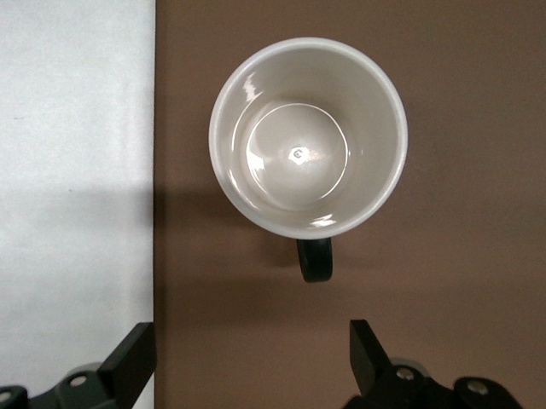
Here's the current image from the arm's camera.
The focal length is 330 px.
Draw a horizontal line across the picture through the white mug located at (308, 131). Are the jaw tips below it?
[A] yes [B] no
A
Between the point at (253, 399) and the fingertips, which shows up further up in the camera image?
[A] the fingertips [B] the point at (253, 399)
A
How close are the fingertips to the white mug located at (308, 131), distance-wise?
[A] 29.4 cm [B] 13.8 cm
B
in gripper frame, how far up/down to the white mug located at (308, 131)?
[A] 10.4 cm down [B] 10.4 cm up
B
